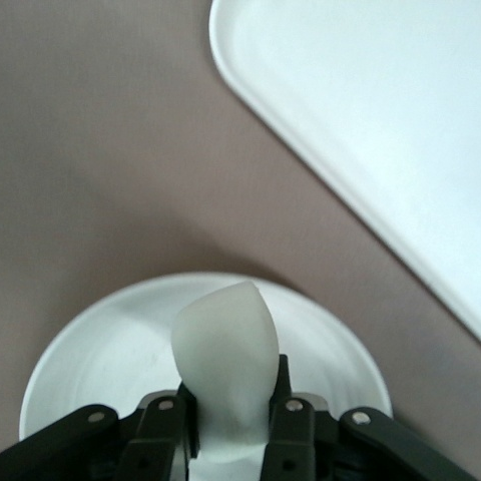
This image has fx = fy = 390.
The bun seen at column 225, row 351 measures 3.1 cm across.
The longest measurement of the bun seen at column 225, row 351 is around 5.1 cm.
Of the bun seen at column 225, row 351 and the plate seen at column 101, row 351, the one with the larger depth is the plate.
